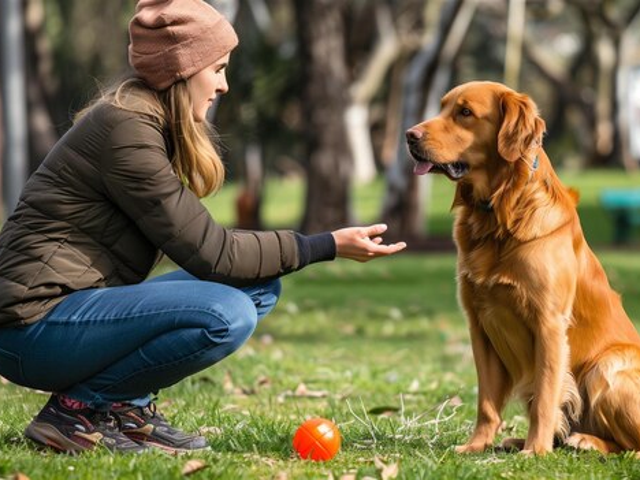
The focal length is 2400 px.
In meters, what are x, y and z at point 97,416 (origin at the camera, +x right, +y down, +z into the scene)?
(-0.84, 0.67, 9.05)

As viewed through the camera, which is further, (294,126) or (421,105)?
(294,126)

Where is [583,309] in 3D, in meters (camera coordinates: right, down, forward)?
(1.09, 0.29, 9.89)

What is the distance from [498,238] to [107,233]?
178 cm

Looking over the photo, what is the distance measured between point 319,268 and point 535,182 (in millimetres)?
20353

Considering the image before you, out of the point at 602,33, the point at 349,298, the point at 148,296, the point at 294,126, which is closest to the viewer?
the point at 148,296

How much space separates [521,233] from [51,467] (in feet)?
8.21

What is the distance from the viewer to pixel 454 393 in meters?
13.2

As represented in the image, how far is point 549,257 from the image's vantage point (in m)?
9.52

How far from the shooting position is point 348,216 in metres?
33.9

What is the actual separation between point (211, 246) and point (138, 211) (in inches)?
12.2

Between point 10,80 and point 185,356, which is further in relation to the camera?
point 10,80

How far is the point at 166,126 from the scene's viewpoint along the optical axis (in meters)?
8.88

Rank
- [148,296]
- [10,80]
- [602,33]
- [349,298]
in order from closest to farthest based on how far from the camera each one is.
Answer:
1. [148,296]
2. [349,298]
3. [10,80]
4. [602,33]

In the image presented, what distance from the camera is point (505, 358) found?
992 centimetres

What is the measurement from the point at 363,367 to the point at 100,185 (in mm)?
7016

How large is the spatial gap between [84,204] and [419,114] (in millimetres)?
25795

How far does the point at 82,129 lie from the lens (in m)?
8.70

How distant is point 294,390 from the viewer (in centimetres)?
1313

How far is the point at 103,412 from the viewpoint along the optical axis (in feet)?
29.8

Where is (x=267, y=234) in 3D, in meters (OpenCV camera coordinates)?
(-0.20, -0.02, 8.91)

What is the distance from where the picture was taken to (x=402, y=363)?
16.9 meters

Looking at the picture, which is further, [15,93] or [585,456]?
[15,93]
